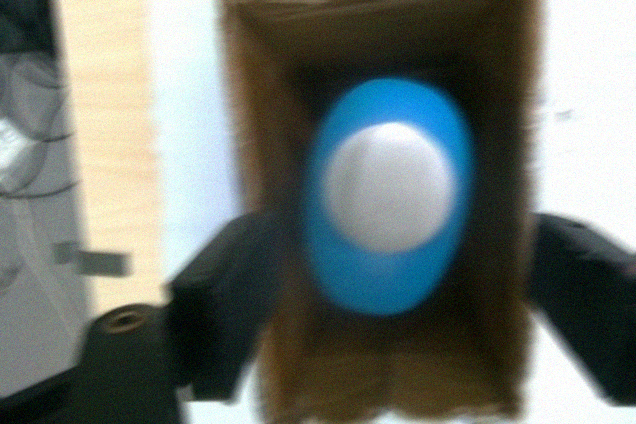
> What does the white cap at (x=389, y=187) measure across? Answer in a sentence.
The physical width of the white cap at (x=389, y=187) comes out to 32 mm.
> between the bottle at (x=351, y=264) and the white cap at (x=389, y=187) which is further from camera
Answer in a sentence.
Between the bottle at (x=351, y=264) and the white cap at (x=389, y=187), the more distant from the lens is the bottle.
